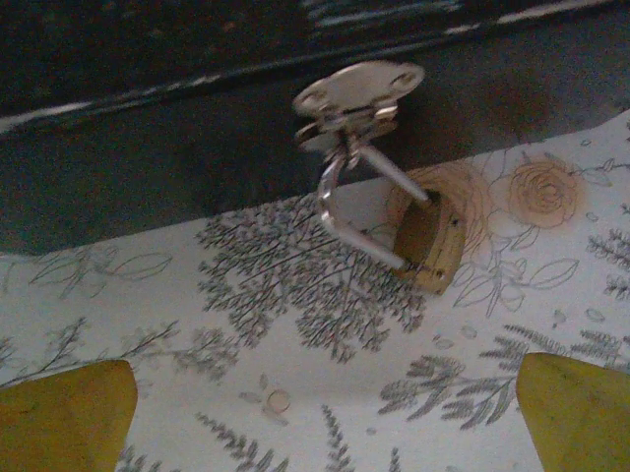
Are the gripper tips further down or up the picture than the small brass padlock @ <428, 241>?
Down.
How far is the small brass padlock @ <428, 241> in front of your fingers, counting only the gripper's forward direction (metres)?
0.044 metres.
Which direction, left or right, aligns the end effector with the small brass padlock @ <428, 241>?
Right.
